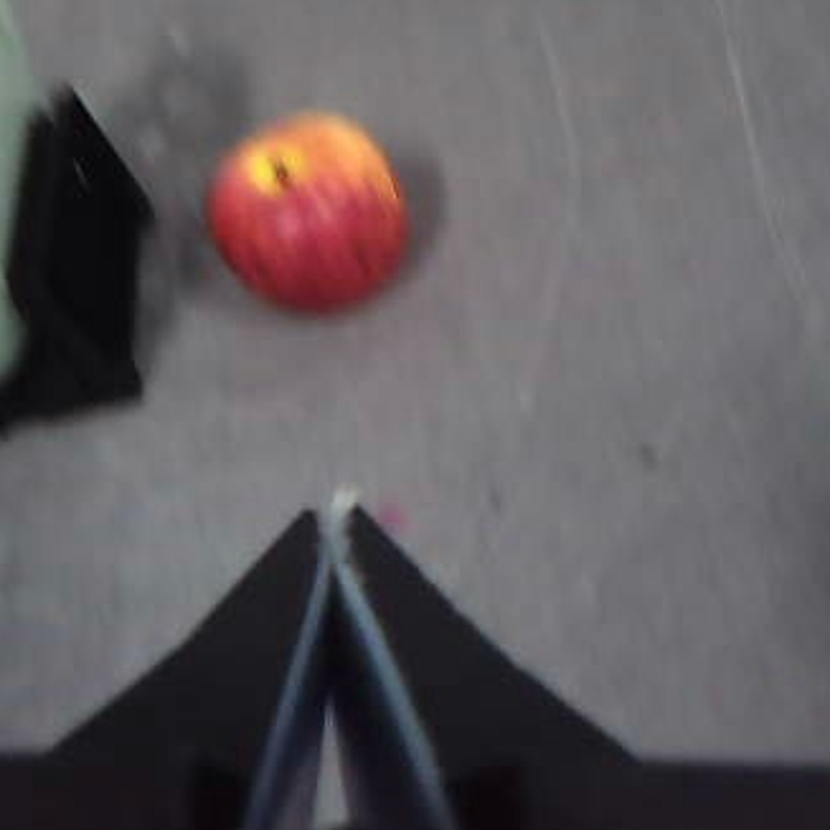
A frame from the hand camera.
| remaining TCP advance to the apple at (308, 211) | 11.1in |
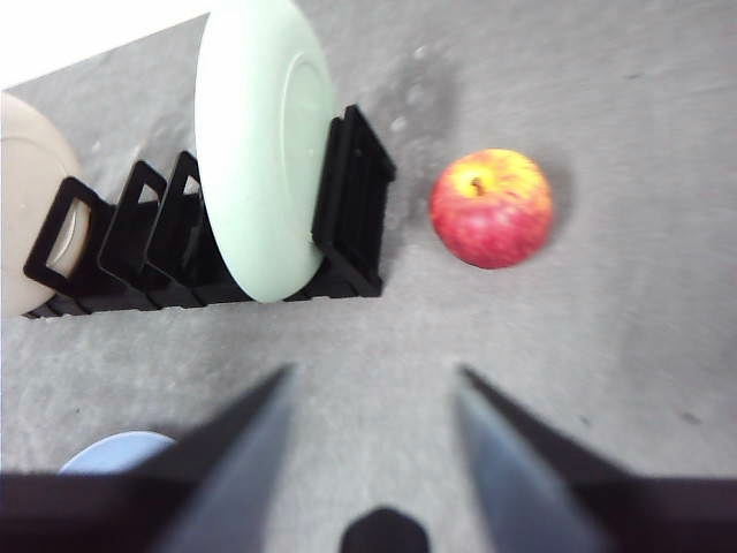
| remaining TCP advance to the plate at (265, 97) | 6.4in |
